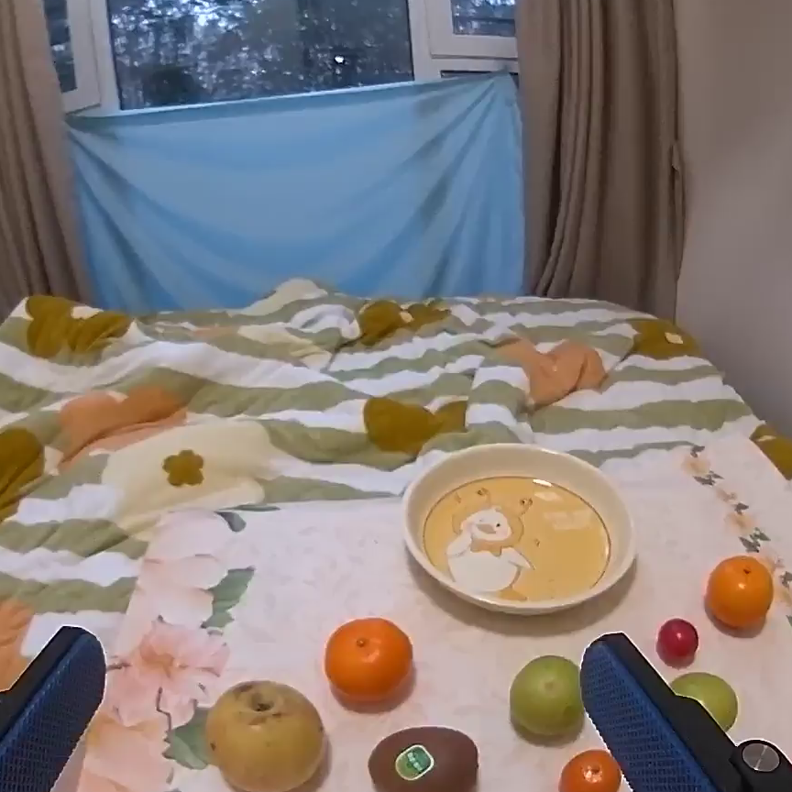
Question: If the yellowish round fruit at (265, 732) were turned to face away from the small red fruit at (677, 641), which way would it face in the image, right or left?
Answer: Left

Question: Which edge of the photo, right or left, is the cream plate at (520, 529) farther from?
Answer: Left

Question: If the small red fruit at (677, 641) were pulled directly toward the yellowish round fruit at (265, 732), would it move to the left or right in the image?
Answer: Left

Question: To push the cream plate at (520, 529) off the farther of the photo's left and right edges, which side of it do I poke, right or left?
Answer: Right

